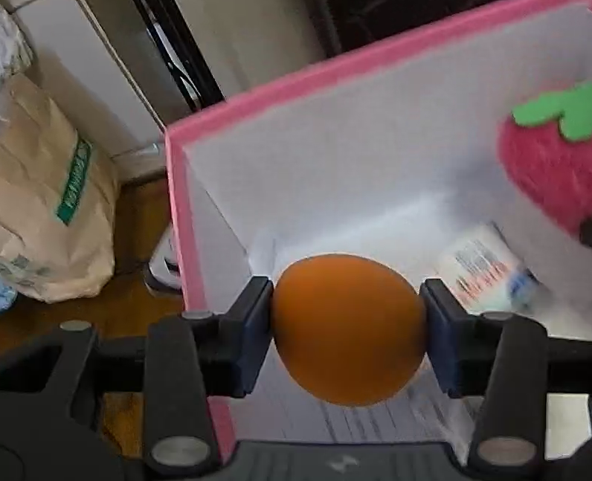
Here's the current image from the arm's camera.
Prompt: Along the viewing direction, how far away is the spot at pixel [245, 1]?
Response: It's roughly 91 centimetres from the lens.

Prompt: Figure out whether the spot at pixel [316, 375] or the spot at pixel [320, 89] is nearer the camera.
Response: The nearer one is the spot at pixel [316, 375].

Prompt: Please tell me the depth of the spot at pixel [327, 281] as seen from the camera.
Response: Looks like 14 centimetres.

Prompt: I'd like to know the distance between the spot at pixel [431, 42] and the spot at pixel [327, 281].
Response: Around 13 centimetres, point to point.

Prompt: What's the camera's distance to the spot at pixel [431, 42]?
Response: 21 centimetres.

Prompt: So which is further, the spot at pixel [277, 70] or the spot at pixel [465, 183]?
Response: That would be the spot at pixel [277, 70].

